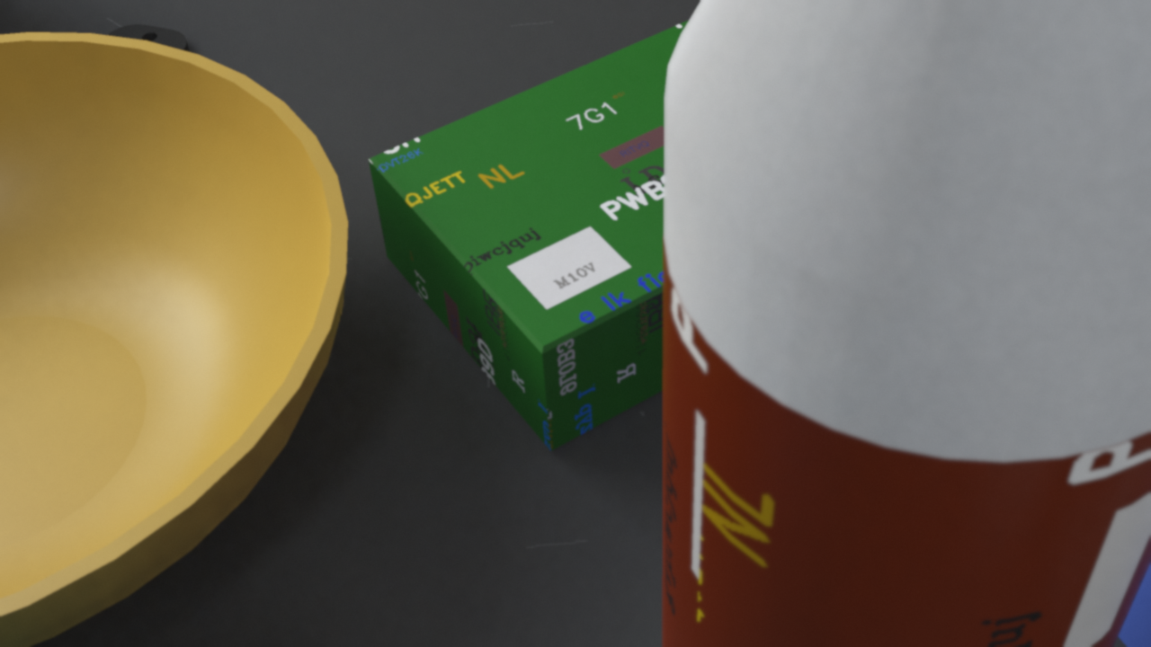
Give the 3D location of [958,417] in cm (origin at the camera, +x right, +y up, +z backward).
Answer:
(3.3, -0.8, -12.4)

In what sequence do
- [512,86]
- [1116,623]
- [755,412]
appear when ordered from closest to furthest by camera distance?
[755,412] → [1116,623] → [512,86]

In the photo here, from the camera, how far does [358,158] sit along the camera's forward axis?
0.335 meters

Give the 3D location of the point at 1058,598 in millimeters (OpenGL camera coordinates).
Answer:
(50, -28, -147)

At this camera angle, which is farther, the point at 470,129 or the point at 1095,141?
the point at 470,129

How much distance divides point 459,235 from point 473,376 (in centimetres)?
3.1

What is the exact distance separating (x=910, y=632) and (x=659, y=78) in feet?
0.579

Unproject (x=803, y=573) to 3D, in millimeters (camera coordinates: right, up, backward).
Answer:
(24, -26, -150)

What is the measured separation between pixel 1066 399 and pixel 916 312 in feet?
0.055

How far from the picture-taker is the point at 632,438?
274 mm

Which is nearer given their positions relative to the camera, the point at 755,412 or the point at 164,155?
the point at 755,412

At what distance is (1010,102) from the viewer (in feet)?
0.356

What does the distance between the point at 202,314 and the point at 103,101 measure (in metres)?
0.053

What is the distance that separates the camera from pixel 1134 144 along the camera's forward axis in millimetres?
110

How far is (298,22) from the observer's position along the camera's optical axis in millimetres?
375

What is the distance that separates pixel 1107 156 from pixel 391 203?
197 millimetres

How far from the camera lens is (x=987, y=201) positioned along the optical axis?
0.112 metres

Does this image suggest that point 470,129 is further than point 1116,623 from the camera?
Yes

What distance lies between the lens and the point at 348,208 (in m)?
0.323

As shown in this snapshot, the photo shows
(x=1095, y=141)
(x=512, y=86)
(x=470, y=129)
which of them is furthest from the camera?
(x=512, y=86)

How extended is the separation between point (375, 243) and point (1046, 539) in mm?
202

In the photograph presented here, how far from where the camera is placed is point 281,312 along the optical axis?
0.277 metres

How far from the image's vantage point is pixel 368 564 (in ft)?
0.841
